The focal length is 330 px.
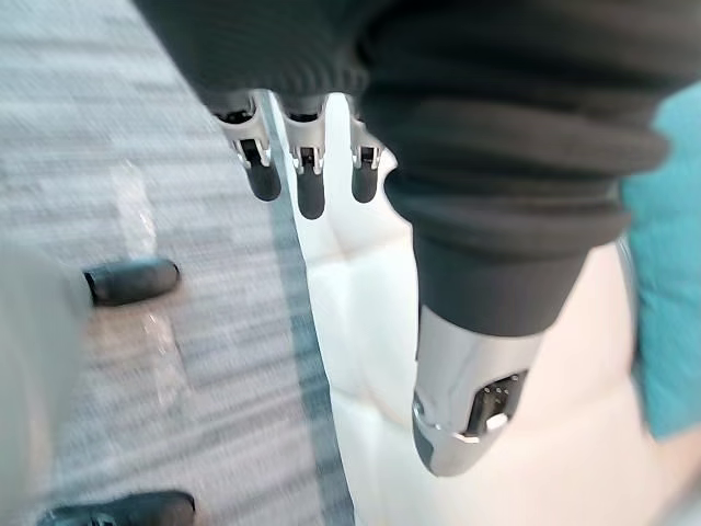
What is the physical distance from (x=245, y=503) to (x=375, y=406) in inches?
13.40

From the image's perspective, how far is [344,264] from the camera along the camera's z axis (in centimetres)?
39.2

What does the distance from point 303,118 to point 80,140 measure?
2.032 ft

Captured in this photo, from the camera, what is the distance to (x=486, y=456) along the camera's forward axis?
28.4 centimetres

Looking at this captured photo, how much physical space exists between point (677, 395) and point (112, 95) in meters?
0.912

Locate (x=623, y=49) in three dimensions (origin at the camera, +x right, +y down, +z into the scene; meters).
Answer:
(0.032, -0.027, 0.040)

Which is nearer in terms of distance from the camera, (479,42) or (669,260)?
(479,42)

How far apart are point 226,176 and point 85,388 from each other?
40.4 cm

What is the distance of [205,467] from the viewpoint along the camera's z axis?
53.1 cm

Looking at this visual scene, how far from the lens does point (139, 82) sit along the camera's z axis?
1.940ft

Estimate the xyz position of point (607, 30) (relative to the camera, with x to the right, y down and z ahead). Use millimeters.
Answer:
(29, -28, 38)

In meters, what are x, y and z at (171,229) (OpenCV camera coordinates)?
(-0.322, -0.072, 0.572)

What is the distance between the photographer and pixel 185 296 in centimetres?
56.3

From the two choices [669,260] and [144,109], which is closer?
[669,260]

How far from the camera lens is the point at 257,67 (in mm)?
62

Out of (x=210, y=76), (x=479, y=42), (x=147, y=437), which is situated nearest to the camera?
(x=479, y=42)

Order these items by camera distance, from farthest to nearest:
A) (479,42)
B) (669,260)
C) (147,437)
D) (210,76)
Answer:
(147,437) > (669,260) > (210,76) > (479,42)

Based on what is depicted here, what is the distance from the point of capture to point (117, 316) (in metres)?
0.521

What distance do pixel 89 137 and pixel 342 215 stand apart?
0.489 metres

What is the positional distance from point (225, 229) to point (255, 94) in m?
0.546

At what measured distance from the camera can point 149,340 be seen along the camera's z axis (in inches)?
20.91

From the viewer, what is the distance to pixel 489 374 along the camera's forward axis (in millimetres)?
64

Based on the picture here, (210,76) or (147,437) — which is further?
(147,437)
